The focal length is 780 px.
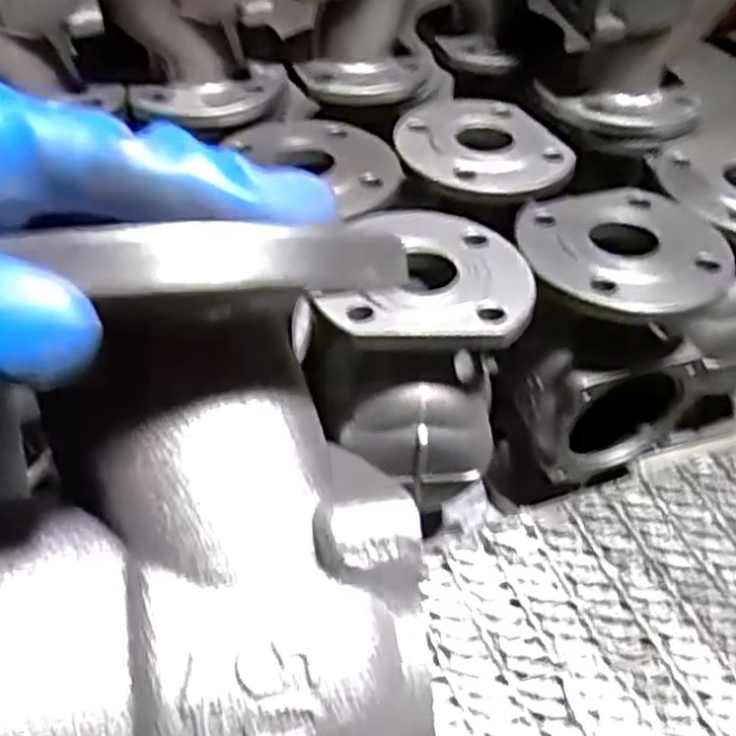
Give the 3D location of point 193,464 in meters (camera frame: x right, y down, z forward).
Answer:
(-0.048, 0.027, 0.217)

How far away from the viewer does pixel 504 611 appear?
1.487ft

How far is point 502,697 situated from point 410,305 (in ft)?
0.801

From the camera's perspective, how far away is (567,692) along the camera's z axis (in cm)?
42.3

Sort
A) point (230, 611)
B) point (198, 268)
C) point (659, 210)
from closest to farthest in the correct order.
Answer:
point (198, 268), point (230, 611), point (659, 210)

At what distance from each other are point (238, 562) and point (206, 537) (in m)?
0.011

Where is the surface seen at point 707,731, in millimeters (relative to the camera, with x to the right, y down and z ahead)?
(178, 190, 409)

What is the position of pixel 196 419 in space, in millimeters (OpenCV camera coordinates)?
(-47, 14, 216)

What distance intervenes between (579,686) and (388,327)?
0.786 feet

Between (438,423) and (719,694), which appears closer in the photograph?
(719,694)

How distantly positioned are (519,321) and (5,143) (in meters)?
0.384

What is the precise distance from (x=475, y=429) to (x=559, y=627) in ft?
0.573

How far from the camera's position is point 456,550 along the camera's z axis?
0.476 m

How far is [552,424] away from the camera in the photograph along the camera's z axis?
637 millimetres

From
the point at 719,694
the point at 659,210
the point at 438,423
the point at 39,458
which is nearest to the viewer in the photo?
the point at 39,458

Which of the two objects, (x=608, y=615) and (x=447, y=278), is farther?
(x=447, y=278)

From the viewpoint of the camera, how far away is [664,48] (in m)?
0.685

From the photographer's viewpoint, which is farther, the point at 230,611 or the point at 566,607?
the point at 566,607

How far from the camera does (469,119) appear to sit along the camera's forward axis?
696 millimetres

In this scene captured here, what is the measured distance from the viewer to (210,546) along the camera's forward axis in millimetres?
214

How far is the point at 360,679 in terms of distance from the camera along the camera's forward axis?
0.210 m

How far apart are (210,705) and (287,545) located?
0.045 meters

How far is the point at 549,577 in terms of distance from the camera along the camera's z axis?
1.534 ft
